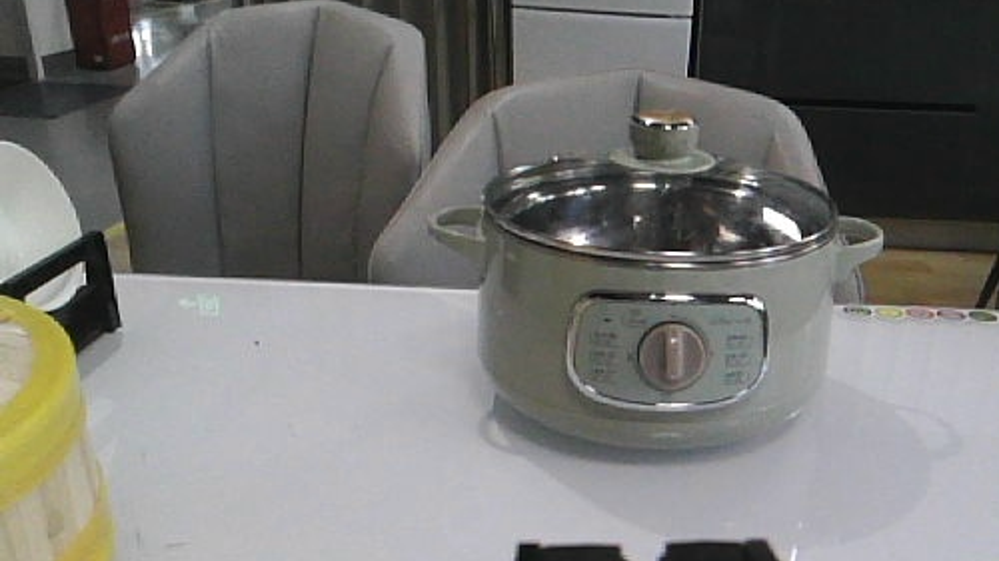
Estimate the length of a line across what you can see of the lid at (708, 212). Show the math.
True size: about 22.6 cm
Edge pixels: (490, 212), (834, 212)
Size in the image = 834 - 490 = 344 px
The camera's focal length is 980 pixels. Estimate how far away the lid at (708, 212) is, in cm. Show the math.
Depth = focal length * true size / size in the image = 980 * 22.6 / 344 = 64.4 cm
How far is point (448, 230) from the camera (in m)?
0.652
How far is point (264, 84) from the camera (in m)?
1.493
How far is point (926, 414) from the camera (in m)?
0.714
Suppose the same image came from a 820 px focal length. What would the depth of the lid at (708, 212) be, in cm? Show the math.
Depth = focal length * true size / size in the image = 820 * 22.6 / 344 = 53.9 cm
